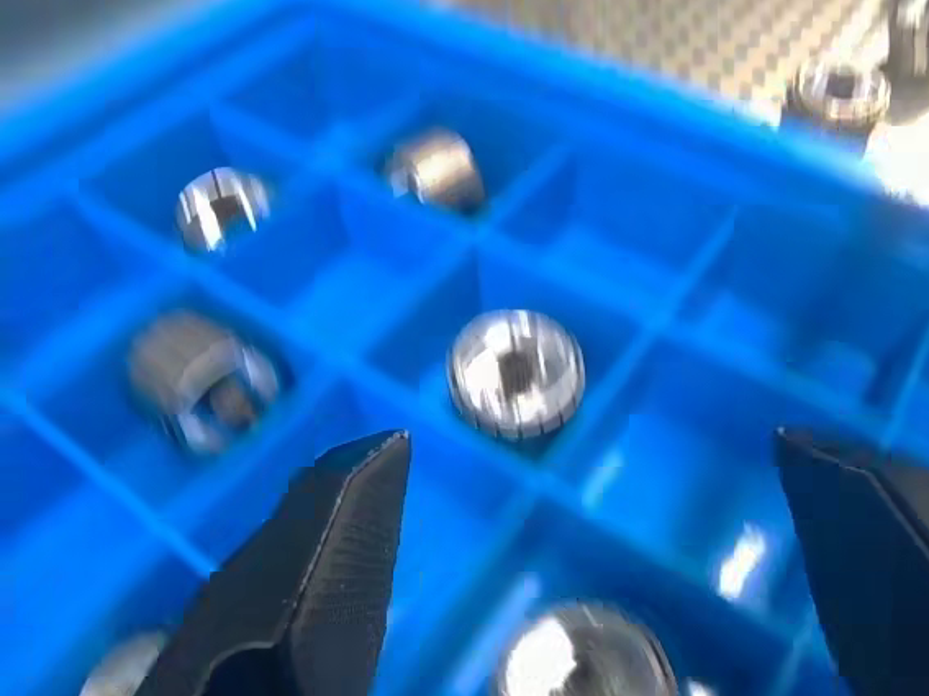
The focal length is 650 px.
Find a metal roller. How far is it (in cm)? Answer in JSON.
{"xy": [208, 387], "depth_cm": 16.0}
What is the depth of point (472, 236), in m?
0.179
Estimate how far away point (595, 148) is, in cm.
19.8
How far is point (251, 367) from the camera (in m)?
0.164
